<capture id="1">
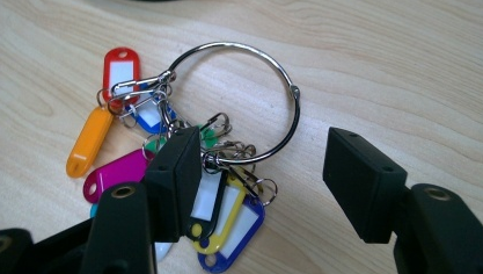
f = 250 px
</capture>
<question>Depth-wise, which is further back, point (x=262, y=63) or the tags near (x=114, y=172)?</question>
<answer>Point (x=262, y=63) sits farther back.</answer>
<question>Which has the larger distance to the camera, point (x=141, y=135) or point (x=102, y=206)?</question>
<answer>Point (x=141, y=135), it's more distant.</answer>
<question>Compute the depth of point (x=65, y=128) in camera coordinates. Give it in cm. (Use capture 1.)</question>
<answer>Somewhere near 15.8cm.</answer>
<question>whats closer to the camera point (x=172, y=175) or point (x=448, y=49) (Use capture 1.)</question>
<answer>The nearer one is point (x=172, y=175).</answer>
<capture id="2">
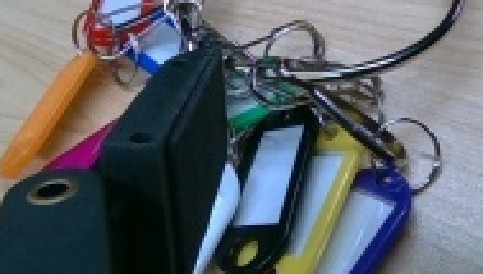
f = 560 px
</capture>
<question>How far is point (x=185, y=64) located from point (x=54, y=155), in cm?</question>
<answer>Roughly 9.3cm.</answer>
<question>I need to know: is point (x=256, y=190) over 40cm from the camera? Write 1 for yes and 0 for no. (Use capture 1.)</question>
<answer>0</answer>
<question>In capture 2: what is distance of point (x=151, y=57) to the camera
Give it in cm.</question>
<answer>Roughly 17.3cm.</answer>
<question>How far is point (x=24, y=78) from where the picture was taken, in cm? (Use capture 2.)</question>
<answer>Estimated at 20.0cm.</answer>
